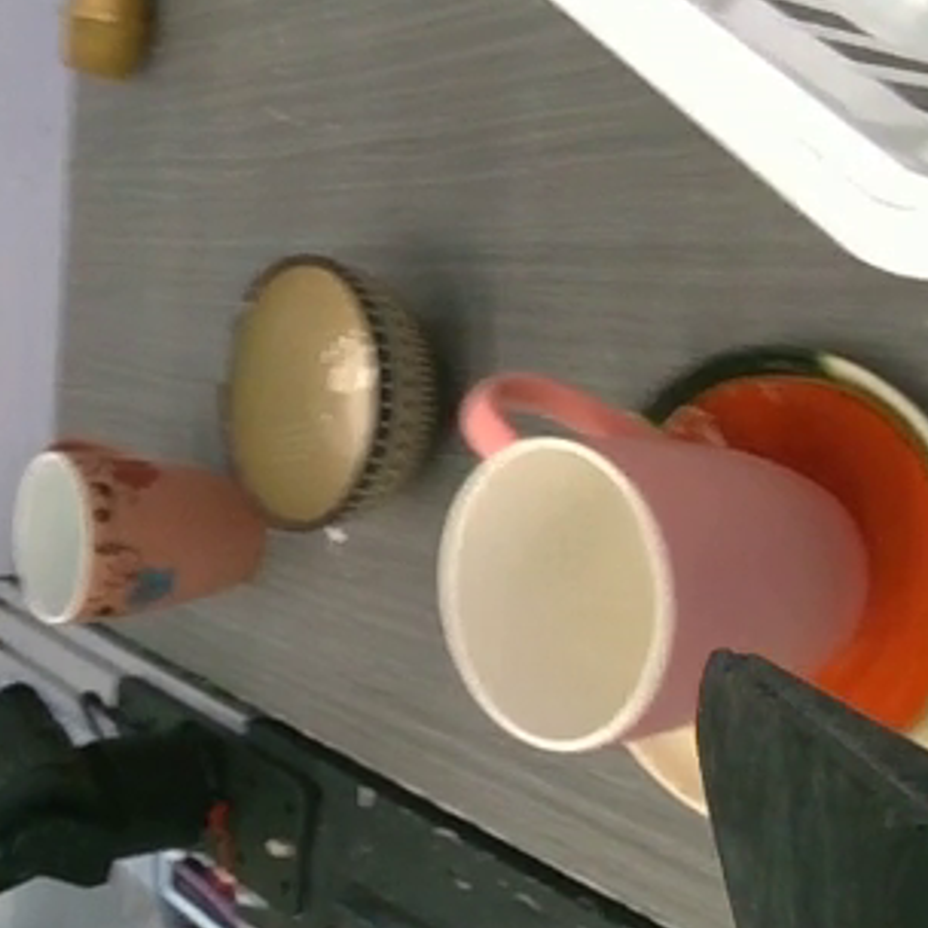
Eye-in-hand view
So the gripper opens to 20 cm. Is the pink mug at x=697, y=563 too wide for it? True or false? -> false
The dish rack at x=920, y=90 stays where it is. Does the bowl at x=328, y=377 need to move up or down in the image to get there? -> up
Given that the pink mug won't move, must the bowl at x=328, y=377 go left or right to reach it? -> right
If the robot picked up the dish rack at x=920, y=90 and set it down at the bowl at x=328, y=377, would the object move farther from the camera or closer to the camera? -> farther
